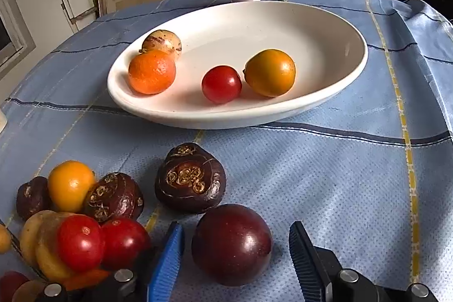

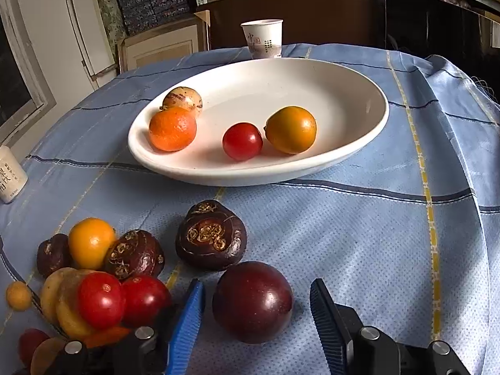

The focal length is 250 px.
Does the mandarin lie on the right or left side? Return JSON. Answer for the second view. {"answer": "left"}
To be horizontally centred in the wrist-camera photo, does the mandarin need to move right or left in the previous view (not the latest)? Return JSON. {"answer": "right"}
